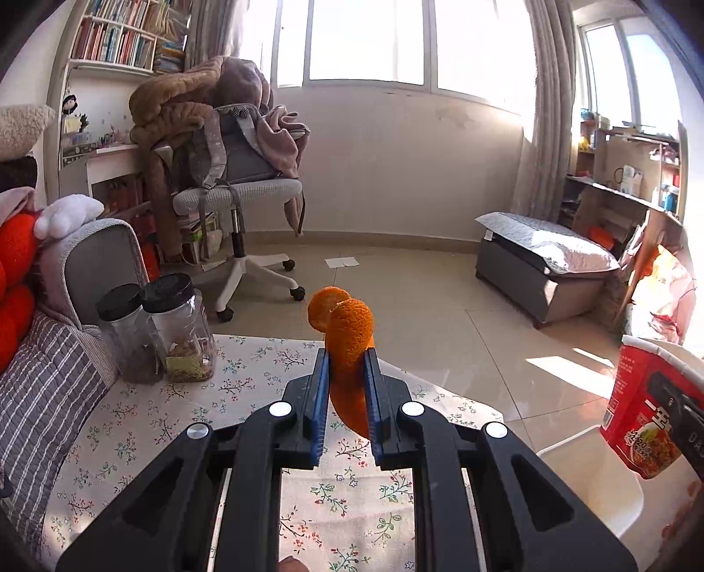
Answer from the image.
**Question:** Along the viewing direction, how far away is the grey ottoman at (541, 264)?
A. 142.5 centimetres
B. 89.2 centimetres
C. 227.5 centimetres
D. 363.2 centimetres
**Answer:** B

**Question:** What's the depth of the surface at (142, 332) in this frame?
A. 54.8 centimetres
B. 33.8 centimetres
C. 12.8 centimetres
D. 20.8 centimetres
**Answer:** B

**Question:** Please determine whether the floral tablecloth at (144, 440) is closer to the camera than the surface at (252, 316).
A. No
B. Yes
**Answer:** B

**Question:** The orange peel at (349, 335) or the surface at (309, 415), farther from camera?
A. the orange peel at (349, 335)
B. the surface at (309, 415)
**Answer:** A

**Question:** Does the surface at (368, 172) lie beyond 100 centimetres of the camera?
A. No
B. Yes
**Answer:** B

**Question:** Report the depth value at the surface at (318, 272).
A. 138.6 centimetres
B. 63.3 centimetres
**Answer:** A

